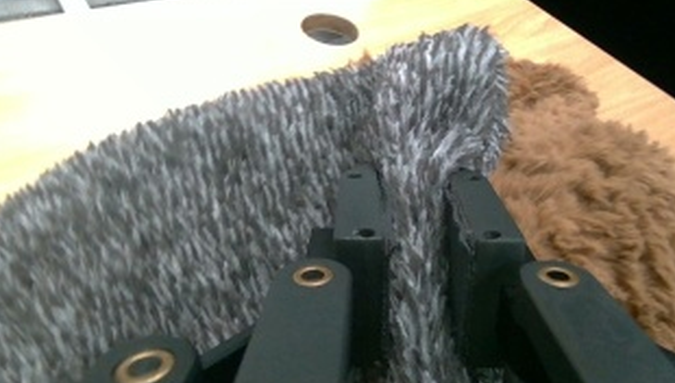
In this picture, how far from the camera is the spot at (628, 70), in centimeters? 45 cm.
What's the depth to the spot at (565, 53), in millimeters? Somewhere near 451 mm.
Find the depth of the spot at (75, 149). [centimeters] That's 29 cm.
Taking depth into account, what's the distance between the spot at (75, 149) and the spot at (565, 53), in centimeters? My estimate is 42 cm.
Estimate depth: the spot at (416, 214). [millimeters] Close to 98 mm.
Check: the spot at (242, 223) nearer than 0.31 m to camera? yep
